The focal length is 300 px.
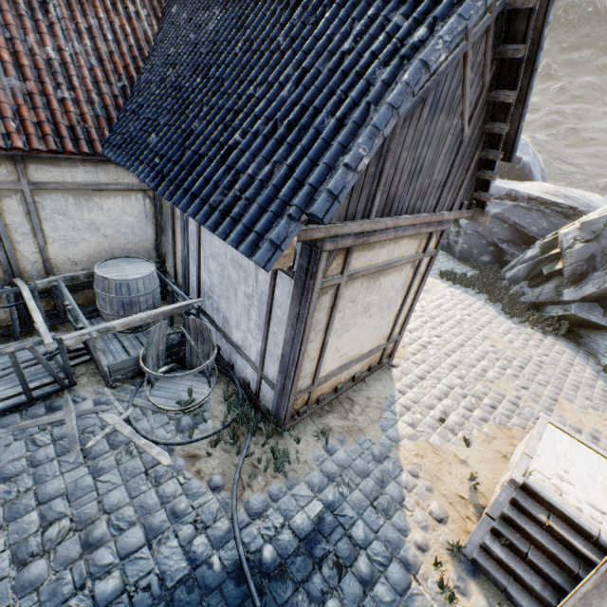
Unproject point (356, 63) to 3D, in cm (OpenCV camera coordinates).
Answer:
(46, -209, 264)

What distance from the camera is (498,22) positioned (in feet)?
10.6

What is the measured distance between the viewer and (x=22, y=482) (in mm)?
3383

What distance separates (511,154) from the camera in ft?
14.1

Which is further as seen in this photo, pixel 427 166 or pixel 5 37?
pixel 5 37

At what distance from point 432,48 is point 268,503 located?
469 cm

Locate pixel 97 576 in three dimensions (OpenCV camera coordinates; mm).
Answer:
(-1937, 2560, 2850)

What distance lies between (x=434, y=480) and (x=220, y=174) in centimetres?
476

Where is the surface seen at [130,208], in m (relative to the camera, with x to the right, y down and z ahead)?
(-3.11, -1.72, 5.46)

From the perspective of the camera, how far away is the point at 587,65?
61250 mm

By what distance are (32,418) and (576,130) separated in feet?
216

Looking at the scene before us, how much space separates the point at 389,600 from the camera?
3.07 meters

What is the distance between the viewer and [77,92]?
468 cm

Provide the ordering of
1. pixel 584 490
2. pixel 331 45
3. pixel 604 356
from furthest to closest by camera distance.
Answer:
1. pixel 604 356
2. pixel 584 490
3. pixel 331 45

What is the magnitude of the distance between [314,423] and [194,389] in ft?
6.47

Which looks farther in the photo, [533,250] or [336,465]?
[533,250]

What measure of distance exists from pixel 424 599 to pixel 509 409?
3.90m

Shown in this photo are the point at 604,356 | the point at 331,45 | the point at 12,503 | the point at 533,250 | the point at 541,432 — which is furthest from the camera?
the point at 533,250

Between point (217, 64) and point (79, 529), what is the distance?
5594 millimetres

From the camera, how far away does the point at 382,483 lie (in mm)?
4098

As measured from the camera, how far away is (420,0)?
2.54 m

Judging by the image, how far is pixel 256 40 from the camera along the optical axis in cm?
371

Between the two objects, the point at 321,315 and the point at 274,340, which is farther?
the point at 274,340
